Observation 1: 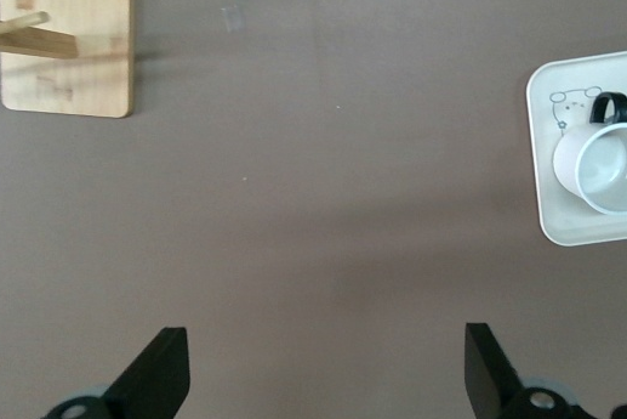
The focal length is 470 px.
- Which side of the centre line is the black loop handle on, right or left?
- right
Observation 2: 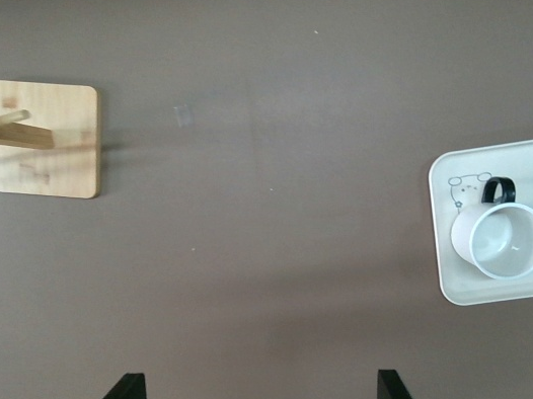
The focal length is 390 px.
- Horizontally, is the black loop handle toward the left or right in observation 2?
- right
